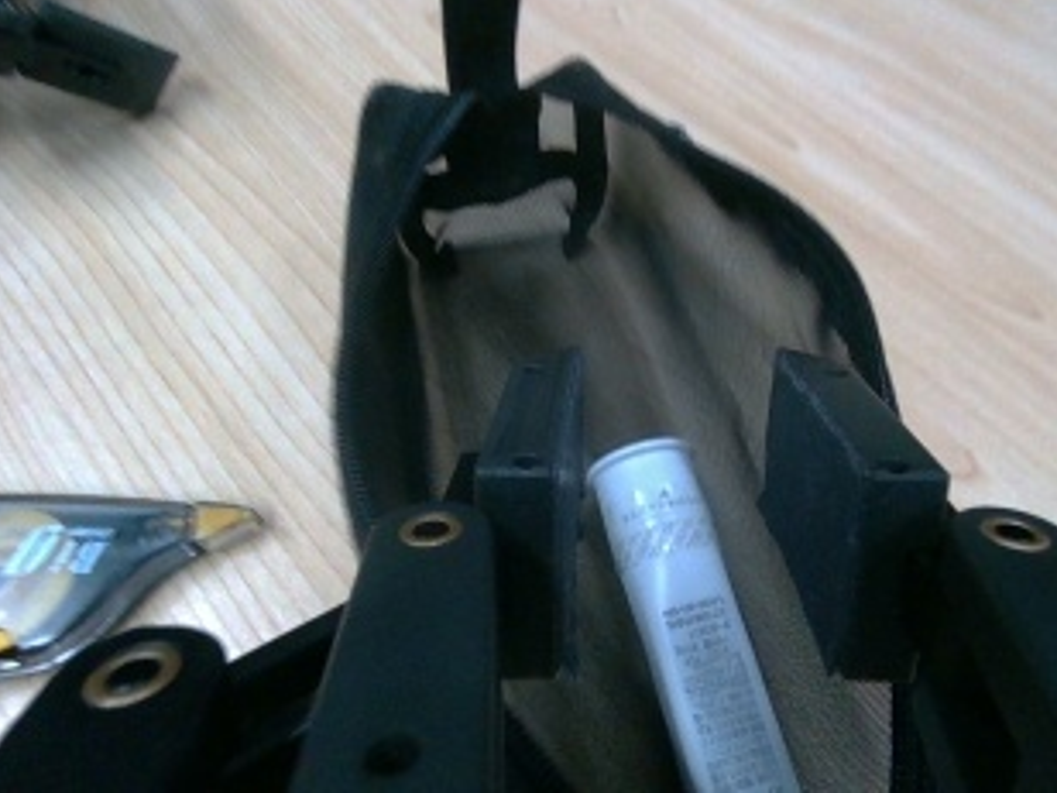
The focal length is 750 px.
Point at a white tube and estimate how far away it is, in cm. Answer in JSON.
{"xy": [677, 616], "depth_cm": 15.1}
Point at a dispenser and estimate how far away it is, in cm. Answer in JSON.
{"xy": [32, 578], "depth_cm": 15.6}
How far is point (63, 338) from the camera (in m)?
0.20
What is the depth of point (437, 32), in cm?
28.7
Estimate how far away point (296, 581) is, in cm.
17.2
